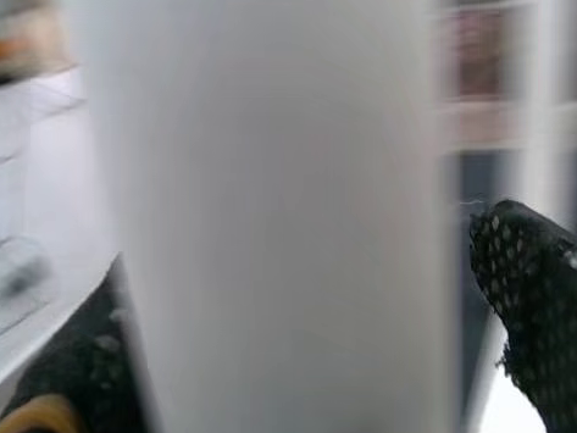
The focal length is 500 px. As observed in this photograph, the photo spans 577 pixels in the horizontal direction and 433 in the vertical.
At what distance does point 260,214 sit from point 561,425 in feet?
0.176

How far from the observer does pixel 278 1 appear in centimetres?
3.8

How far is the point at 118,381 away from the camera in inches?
2.47

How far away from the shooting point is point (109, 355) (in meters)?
0.063

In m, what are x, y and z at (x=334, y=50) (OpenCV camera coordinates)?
(0.004, -0.014, 0.041)

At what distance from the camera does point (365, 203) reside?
4.9 centimetres

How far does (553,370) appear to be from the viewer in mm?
70

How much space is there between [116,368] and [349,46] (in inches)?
1.89

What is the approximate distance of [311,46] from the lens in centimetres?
4.1

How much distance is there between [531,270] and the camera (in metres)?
0.077

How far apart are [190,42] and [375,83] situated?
0.053 ft

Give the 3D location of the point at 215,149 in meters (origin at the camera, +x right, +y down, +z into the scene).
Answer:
(-0.007, -0.006, 0.044)

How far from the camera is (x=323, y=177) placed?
0.156 feet

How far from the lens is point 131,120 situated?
4.7 cm

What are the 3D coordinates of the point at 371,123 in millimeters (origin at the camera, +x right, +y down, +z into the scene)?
(8, -9, 45)
